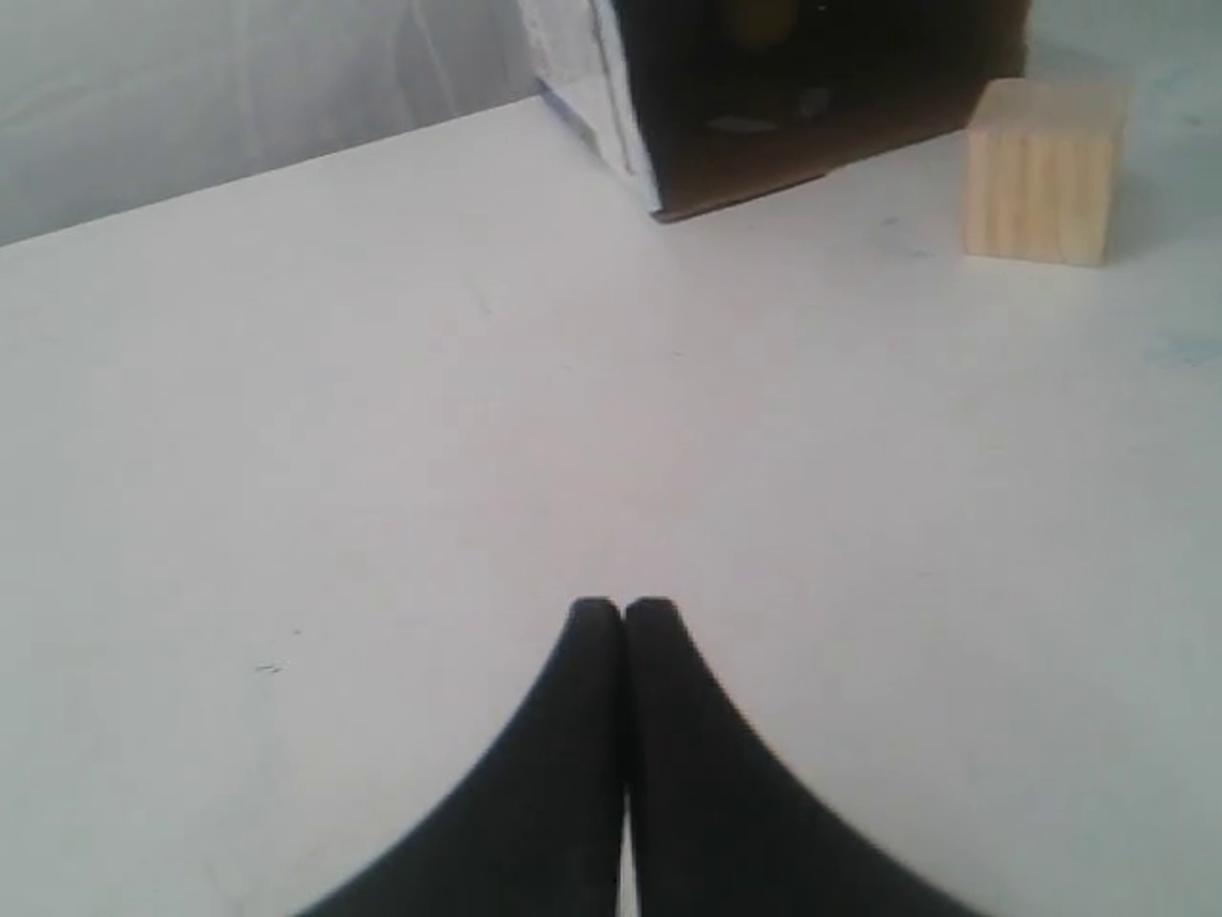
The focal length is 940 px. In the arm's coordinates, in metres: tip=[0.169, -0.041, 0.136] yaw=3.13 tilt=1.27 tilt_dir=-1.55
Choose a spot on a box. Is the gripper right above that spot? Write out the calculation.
Box: at (594, 77)
Spot straight below the gripper: below the picture
Offset right in the picture ≈ -0.015 m
Offset up in the picture ≈ 0.434 m
Picture right, in the arm's axes = (cos(yaw), sin(yaw)) = (cos(3.13), sin(3.13)) = (-1.000, 0.012)
Picture up, in the arm's axes = (-sin(yaw), cos(yaw)) = (-0.012, -1.000)
Move = offset right * picture right + offset up * picture up = -0.015 * (-1.000, 0.012) + 0.434 * (-0.012, -1.000) = (0.010, -0.434) m
Goal = tip + move = (0.169, -0.041) + (0.010, -0.434) = (0.179, -0.475) m
Length of the move = sqrt(0.010^2 + (-0.434)^2) = 0.434 m
Lined up (within 0.02 m)? 0.434 >= 0.02, so no
